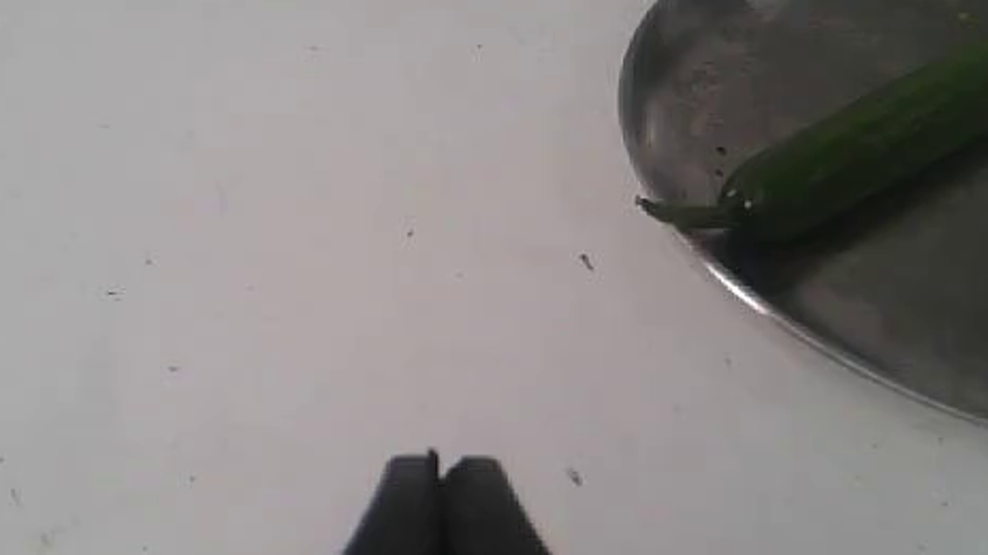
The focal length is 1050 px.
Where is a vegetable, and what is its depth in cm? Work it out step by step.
Location: (871, 141)
Opposite edges: (830, 116), (869, 199)
Span in the image = sqrt((869 - 830)**2 + (199 - 116)**2) = 92 px
True span ~ 2.8 cm
Distance = focal length * true span / span in the image = 1050 * 2.8 / 92 = 32.0 cm
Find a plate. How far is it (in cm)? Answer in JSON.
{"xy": [946, 323], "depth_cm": 28.0}
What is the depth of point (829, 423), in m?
0.259
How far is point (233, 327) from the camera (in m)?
0.289
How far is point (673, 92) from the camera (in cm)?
35.1
